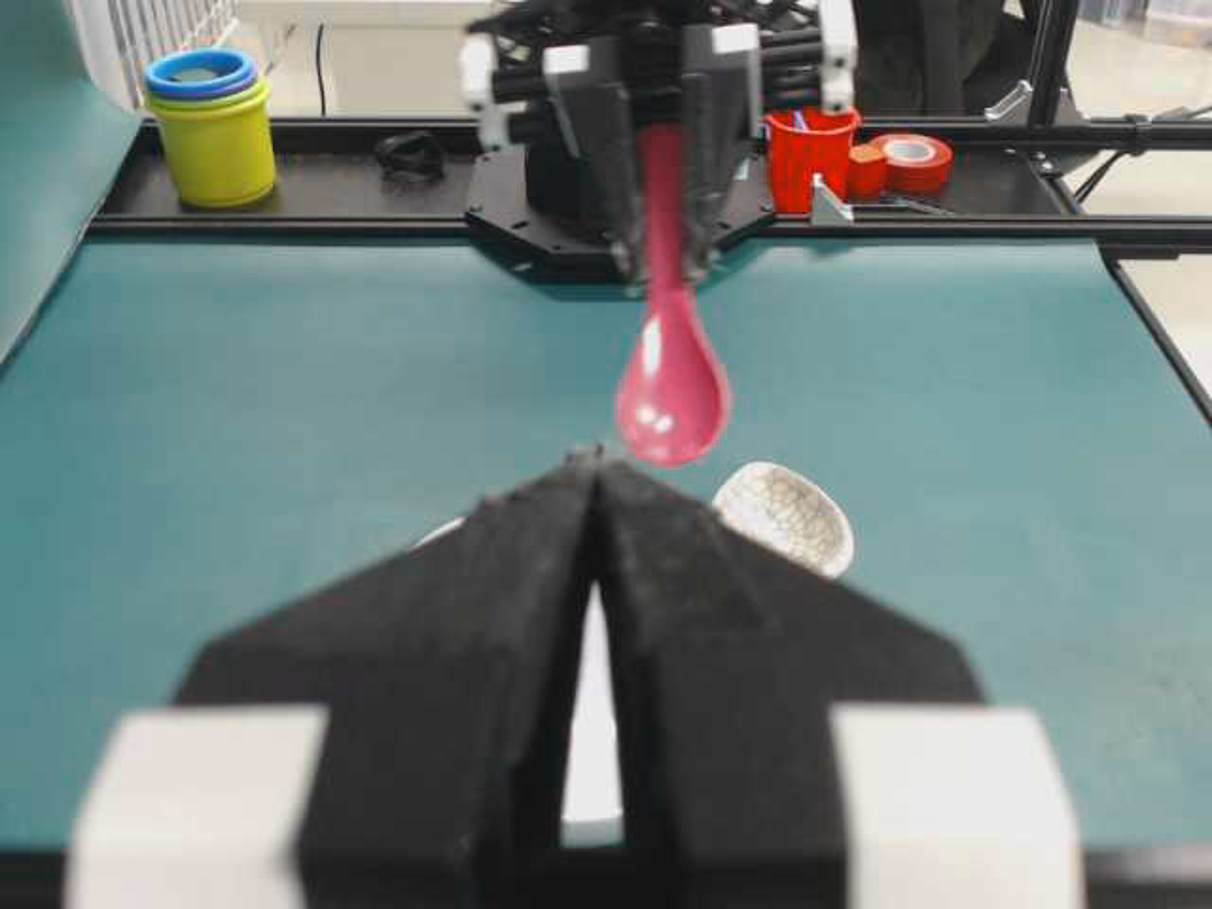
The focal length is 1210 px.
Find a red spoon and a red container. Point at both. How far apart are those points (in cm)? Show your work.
Red spoon: pixel (688, 398), depth ≈ 32.4 cm
Red container: pixel (809, 141), depth ≈ 77.9 cm
Difference in the image plane ≈ 21.9 cm
Depth difference = 77.9 − 32.4 = 45.5 cm
Total distance = √(difference in the image plane² + depth difference²) = √(21.9² + 45.5²) = 50.5 cm
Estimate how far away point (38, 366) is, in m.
0.67
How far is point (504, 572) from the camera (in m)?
0.07
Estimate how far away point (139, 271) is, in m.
0.75
